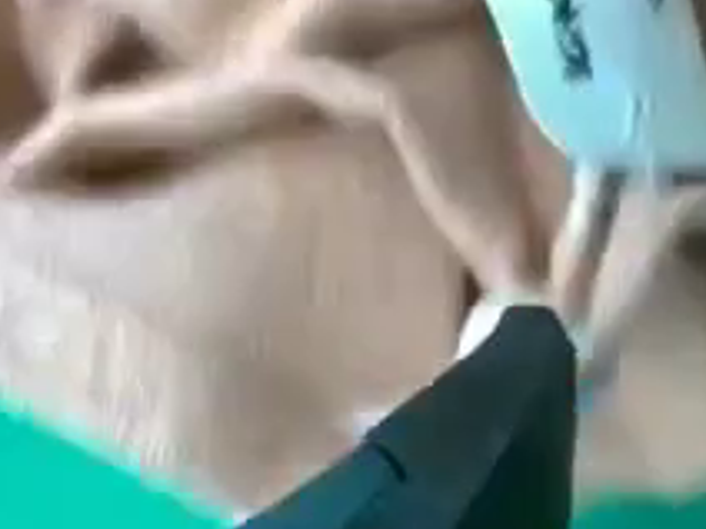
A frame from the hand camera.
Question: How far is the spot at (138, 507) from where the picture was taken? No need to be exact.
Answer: The camera is 21 centimeters from the spot at (138, 507).

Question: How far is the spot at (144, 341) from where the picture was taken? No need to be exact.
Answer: The camera is 15 centimeters from the spot at (144, 341).

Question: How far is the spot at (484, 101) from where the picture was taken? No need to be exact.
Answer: The camera is 14 centimeters from the spot at (484, 101).

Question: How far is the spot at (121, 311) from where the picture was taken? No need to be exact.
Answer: The camera is 15 centimeters from the spot at (121, 311).

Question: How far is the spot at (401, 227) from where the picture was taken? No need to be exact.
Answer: The camera is 15 centimeters from the spot at (401, 227).

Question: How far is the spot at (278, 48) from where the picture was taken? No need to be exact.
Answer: The camera is 14 centimeters from the spot at (278, 48).

